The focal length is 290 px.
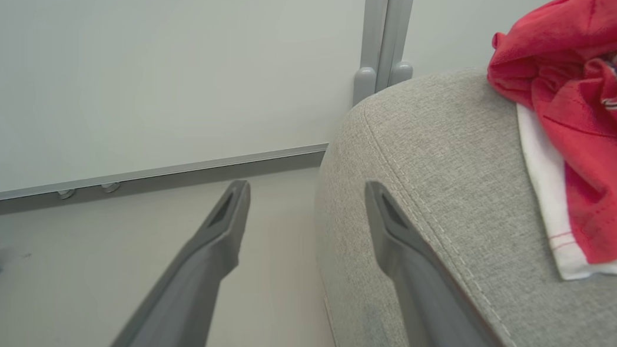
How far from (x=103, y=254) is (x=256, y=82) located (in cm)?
39.9

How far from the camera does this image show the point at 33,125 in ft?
1.40

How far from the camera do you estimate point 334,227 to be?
0.23 meters

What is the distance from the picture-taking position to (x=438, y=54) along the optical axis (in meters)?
0.48

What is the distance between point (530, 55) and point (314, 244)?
39.9cm

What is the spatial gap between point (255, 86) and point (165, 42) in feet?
0.47

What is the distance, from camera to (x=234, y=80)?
0.45m

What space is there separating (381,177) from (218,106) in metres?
0.36

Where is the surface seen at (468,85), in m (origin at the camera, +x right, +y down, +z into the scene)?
(0.115, -0.063, 0.208)

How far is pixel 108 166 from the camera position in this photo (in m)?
0.51

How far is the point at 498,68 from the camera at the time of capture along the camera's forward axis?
0.569 feet

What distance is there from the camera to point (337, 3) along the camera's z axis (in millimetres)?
401

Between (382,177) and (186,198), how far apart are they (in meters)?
0.48

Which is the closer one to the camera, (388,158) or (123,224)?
(388,158)

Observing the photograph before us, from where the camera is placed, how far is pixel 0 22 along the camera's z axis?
0.33 m

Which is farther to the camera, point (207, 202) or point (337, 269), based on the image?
point (207, 202)

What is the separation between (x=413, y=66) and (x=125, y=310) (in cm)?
59.6

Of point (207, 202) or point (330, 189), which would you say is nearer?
point (330, 189)

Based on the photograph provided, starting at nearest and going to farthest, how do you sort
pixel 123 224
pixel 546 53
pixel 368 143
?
pixel 546 53 → pixel 368 143 → pixel 123 224

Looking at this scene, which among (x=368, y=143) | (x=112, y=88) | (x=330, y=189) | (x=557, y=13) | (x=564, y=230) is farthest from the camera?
(x=112, y=88)

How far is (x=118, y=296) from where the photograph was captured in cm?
43.1

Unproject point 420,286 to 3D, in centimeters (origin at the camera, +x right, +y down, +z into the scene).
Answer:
(2.7, 2.7, 7.0)

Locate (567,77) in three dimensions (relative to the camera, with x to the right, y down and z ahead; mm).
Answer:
(137, -51, 151)
